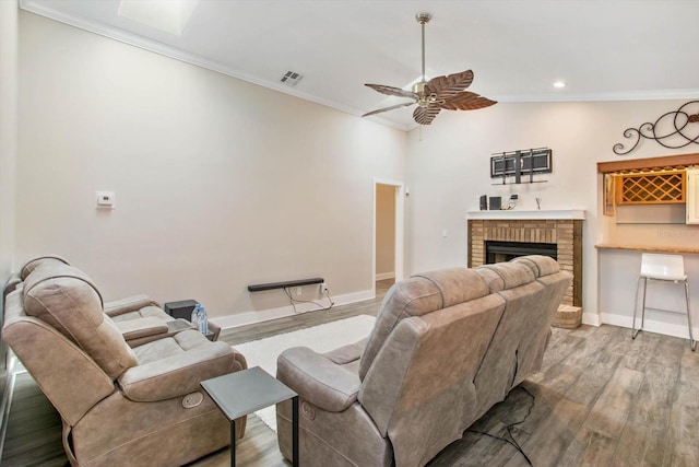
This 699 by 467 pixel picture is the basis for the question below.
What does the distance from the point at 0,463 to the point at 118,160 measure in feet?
8.63

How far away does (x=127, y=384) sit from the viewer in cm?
164

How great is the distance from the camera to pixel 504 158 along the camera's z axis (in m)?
5.42

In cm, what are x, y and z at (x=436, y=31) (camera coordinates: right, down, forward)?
(90, -210, 359)

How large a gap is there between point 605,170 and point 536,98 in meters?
1.39

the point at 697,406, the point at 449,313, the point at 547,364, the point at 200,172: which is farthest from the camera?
the point at 200,172

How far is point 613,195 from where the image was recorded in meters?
4.99

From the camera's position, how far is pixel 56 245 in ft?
10.5

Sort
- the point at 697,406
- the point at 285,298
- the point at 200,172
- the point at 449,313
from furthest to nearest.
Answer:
the point at 285,298 → the point at 200,172 → the point at 697,406 → the point at 449,313

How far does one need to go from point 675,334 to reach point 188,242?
19.2 feet

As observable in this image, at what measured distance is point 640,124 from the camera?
424cm

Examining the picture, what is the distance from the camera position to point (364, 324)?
4.60m

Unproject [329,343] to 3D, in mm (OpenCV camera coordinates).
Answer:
(-225, 1230, 3850)

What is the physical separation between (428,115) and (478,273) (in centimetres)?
242

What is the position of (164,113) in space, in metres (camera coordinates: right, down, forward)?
(-2.04, -1.32, 3.81)

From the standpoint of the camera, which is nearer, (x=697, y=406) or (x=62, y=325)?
(x=62, y=325)

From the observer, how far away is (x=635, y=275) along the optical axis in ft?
14.5

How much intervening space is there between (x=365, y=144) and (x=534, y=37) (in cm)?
304

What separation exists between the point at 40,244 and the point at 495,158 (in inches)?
229

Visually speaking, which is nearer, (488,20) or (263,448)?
(263,448)

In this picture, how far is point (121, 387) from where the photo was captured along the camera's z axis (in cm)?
164

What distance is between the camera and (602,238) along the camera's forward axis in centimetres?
468

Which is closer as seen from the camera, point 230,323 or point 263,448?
point 263,448
